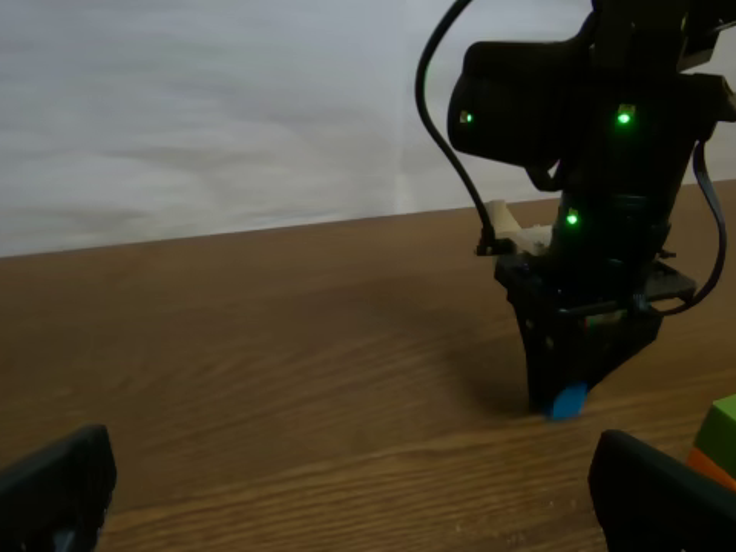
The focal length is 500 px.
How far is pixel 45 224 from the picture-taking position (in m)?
0.561

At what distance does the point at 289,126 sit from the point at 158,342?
30.4cm

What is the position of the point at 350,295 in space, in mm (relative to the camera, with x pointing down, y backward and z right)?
(19, -504, -18)

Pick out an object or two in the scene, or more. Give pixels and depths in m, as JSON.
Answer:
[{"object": "tabletop", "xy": [250, 353], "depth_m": 0.415}]

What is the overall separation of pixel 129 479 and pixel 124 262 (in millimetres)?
315

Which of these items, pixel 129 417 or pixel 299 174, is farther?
pixel 299 174

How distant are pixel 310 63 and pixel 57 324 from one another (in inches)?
15.10

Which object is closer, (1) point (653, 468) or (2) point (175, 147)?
(1) point (653, 468)

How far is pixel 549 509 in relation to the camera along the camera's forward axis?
0.963 ft

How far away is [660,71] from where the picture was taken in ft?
0.742

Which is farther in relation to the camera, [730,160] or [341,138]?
[730,160]

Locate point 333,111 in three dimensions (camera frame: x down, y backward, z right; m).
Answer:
(-0.200, -0.600, -0.042)

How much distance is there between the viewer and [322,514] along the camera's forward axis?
0.285 m

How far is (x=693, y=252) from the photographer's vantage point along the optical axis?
1.978 feet

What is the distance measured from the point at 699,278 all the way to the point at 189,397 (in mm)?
532

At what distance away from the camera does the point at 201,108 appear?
1.817ft

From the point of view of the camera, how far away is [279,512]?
0.935 feet

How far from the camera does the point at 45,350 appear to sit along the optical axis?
0.412 m
